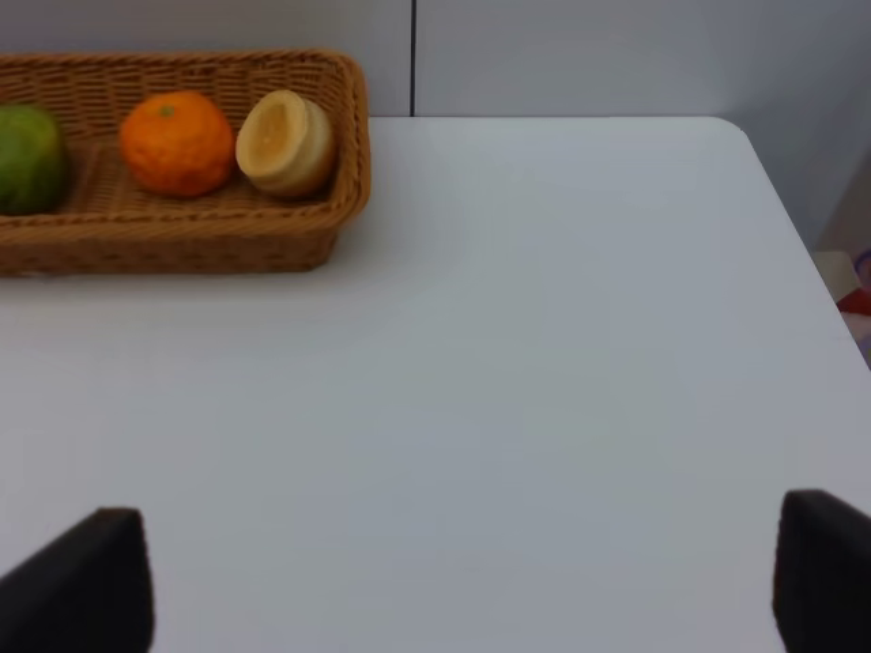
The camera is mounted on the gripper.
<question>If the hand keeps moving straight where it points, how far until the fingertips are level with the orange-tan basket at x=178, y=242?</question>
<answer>0.395 meters</answer>
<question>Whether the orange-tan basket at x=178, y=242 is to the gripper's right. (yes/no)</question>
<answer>No</answer>
